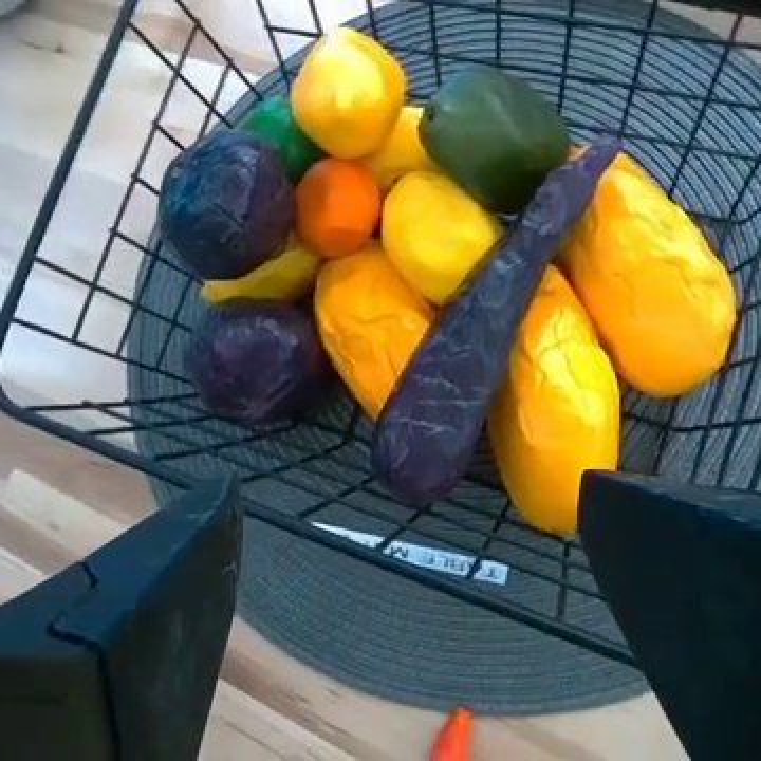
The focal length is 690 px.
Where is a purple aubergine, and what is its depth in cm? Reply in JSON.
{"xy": [476, 341], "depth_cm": 25.6}
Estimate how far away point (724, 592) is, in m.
0.07
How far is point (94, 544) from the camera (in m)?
0.38
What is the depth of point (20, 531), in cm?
39.2
